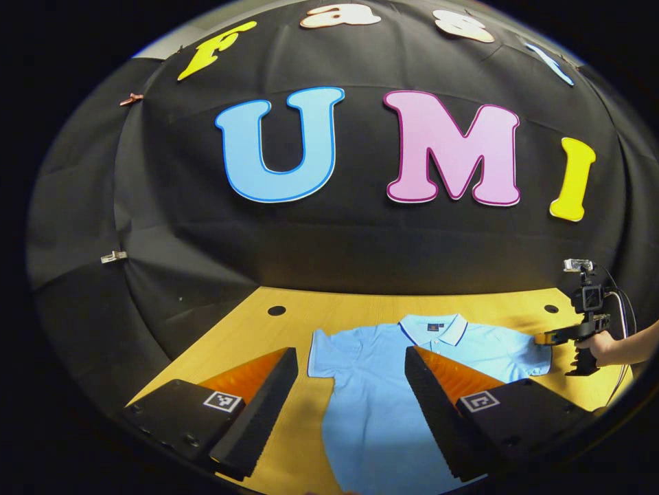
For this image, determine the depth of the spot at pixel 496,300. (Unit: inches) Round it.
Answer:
about 20 inches
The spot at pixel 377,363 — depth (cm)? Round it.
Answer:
about 36 centimeters
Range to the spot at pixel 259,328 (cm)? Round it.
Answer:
about 51 centimeters
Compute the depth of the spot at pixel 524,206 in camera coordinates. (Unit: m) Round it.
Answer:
about 0.39 meters
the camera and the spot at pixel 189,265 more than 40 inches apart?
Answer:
no
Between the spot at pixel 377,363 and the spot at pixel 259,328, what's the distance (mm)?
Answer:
about 303 millimeters
